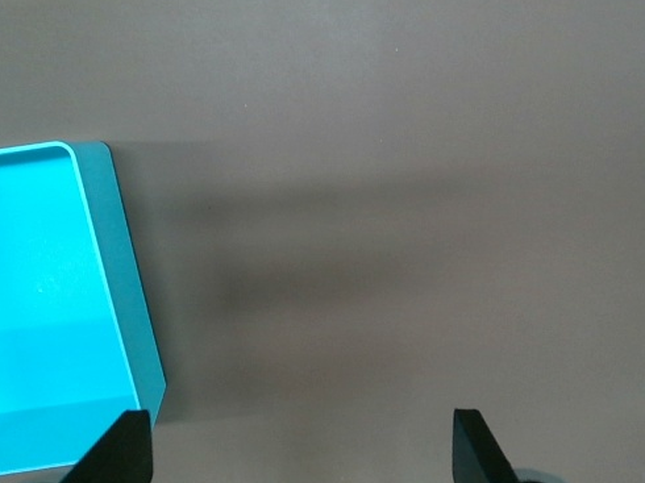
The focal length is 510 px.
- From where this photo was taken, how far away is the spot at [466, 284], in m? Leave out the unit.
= 0.59
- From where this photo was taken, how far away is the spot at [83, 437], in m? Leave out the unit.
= 0.57
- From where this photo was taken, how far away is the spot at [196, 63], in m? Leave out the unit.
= 0.51
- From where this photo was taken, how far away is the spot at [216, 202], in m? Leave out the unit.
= 0.55
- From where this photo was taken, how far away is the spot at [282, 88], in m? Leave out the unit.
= 0.52
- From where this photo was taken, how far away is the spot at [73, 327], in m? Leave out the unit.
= 0.59
